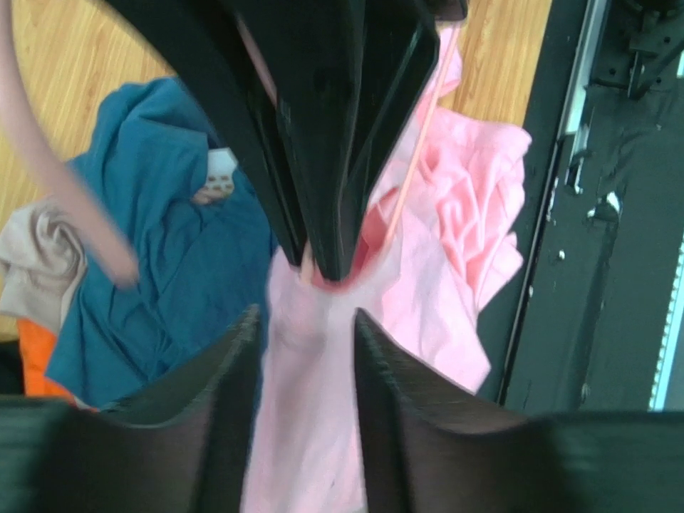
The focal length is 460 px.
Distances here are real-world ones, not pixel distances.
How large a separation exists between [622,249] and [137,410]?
46.3 cm

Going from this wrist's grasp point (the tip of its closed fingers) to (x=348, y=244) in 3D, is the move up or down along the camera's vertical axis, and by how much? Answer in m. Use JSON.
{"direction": "up", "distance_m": 0.024}

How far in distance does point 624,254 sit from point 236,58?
1.441ft

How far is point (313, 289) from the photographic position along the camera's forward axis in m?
0.16

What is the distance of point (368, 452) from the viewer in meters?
0.11

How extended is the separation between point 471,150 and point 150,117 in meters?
0.28

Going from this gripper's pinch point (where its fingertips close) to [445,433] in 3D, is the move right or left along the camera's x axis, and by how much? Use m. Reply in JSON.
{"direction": "right", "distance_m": 0.023}

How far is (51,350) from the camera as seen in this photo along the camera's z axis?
330mm

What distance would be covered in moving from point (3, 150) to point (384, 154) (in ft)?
1.67

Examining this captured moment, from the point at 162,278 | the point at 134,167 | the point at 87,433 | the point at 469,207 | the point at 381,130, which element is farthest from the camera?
the point at 469,207

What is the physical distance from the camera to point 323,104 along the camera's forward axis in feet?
0.32

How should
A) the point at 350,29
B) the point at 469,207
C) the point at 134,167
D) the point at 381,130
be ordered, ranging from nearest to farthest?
the point at 350,29
the point at 381,130
the point at 134,167
the point at 469,207

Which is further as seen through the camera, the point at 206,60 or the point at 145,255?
the point at 145,255

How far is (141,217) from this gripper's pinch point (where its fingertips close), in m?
0.23

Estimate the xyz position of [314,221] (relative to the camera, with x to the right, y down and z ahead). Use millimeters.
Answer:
(-8, -10, 132)

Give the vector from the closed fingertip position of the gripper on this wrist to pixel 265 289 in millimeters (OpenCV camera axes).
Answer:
(-52, 7, 230)

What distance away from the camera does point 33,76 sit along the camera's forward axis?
0.48 m

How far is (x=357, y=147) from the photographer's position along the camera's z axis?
0.429 ft

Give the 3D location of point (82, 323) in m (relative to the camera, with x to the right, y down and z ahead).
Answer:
(-0.199, 0.051, 0.338)

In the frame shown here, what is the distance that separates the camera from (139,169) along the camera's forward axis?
0.32m

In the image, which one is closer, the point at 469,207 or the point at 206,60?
the point at 206,60

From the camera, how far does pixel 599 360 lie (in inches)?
16.61

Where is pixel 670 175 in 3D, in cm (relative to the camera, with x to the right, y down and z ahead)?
(29.7, -7.3, 43.9)

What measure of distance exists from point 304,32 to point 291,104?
2.0 cm

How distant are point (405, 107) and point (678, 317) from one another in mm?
407

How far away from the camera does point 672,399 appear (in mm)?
417

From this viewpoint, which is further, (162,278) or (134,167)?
(162,278)
